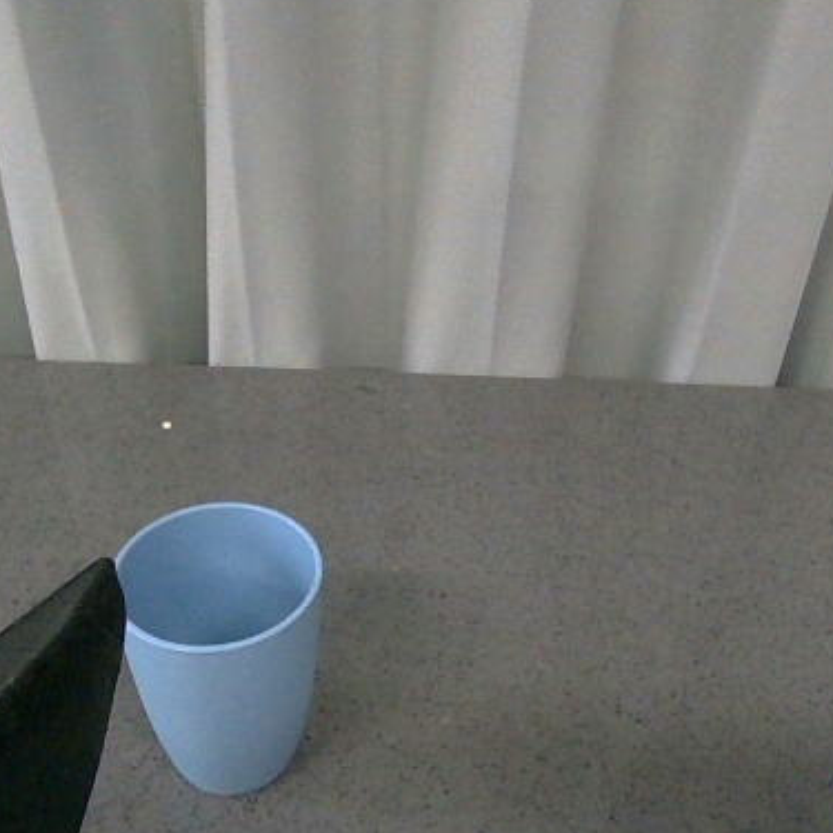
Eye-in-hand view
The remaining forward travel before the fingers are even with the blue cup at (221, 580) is 8.8 in.
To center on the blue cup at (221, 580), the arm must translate left.
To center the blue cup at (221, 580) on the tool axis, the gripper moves 3.5 in to the left and 7.6 in down.
